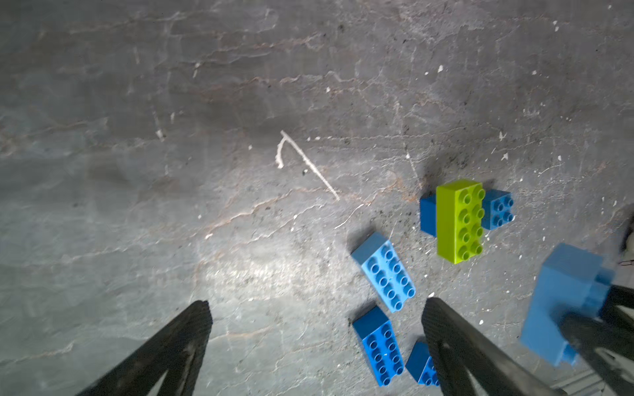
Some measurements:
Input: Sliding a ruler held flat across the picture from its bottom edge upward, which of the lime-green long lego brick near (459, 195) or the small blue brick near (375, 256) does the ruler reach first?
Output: The small blue brick
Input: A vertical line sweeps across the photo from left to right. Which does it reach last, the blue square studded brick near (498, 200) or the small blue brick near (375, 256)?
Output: The blue square studded brick
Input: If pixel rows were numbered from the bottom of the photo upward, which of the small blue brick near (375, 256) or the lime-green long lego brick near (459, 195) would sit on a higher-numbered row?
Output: The lime-green long lego brick
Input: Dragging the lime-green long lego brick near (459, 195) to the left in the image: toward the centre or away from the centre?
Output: Toward the centre
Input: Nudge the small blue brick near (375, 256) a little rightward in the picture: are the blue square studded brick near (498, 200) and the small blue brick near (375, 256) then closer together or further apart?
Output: Closer together
